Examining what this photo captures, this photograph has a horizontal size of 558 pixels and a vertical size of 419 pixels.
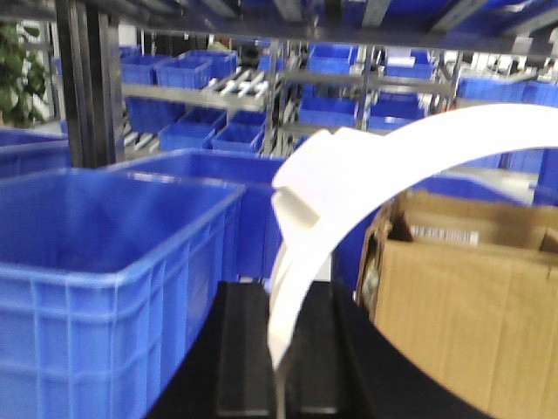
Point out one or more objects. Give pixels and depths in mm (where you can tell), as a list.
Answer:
- white strip [366,165]: 125 mm
- large blue crate [105,332]: 329 mm
- green plant [23,79]
- cardboard box [461,306]: 389 mm

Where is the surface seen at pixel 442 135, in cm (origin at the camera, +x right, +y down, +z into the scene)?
(4.7, -1.7, 12.5)

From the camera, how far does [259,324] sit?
0.098 metres

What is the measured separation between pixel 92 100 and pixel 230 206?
1.771 feet

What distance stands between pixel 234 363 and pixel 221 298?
2.6 centimetres

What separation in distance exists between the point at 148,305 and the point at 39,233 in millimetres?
417

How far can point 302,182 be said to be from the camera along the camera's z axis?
13.8 centimetres

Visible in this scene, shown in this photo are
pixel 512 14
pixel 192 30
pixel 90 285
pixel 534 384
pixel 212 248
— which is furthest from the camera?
pixel 192 30

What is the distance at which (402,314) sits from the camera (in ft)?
1.324

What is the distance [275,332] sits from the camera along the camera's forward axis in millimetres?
97

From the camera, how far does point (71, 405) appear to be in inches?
13.39

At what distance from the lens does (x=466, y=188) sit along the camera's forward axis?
3.176 ft

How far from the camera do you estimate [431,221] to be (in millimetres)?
689

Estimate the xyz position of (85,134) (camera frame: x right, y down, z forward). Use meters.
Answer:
(-0.442, -0.139, 1.000)

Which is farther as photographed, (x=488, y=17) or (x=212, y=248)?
(x=488, y=17)

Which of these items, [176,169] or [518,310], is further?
[176,169]

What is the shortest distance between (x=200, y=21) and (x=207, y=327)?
1091 millimetres

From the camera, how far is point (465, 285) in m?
0.386
